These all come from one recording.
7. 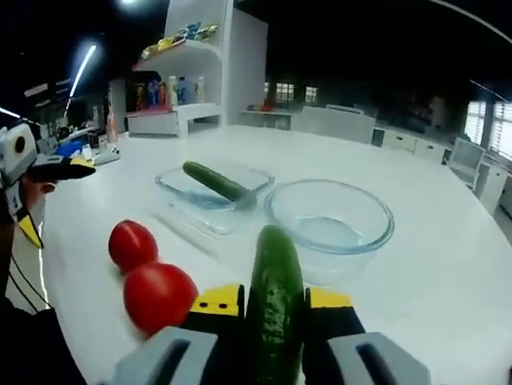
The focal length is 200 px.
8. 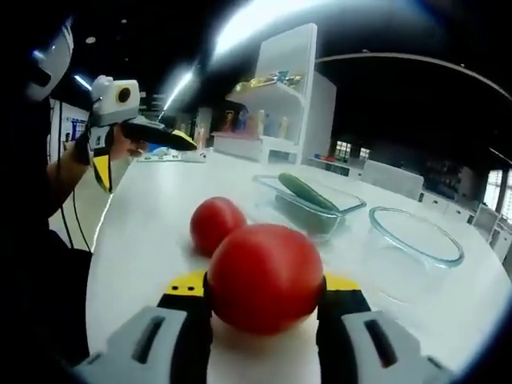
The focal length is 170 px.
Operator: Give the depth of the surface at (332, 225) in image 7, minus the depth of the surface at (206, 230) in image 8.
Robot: 140mm
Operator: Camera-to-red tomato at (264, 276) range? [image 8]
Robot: 68mm
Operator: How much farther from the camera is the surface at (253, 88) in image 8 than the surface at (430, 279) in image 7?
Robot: 882mm
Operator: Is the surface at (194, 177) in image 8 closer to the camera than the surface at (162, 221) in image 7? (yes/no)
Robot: no
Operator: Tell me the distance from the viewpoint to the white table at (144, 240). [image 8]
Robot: 169mm
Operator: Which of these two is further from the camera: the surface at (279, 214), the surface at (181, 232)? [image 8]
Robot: the surface at (279, 214)
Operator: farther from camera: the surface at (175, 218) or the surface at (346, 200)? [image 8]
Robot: the surface at (346, 200)
